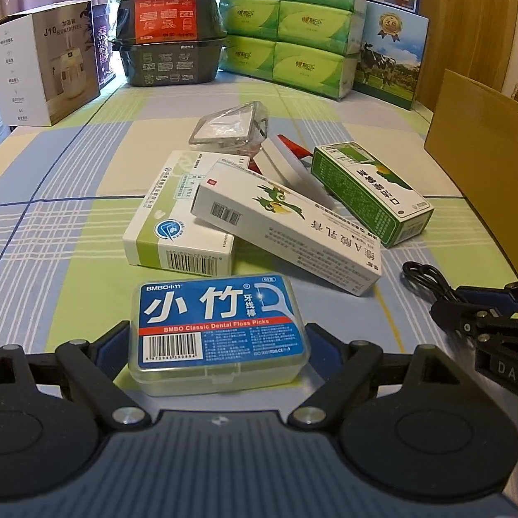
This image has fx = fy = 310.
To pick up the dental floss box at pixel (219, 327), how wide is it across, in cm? 5.6 centimetres
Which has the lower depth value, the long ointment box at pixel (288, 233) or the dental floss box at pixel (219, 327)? the dental floss box
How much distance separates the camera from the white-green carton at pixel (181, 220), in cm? 20.4 centimetres
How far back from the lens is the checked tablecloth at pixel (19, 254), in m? 0.214 metres
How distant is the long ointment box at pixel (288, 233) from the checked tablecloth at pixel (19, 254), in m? 0.206 metres
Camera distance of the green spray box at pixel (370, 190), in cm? 22.6 centimetres
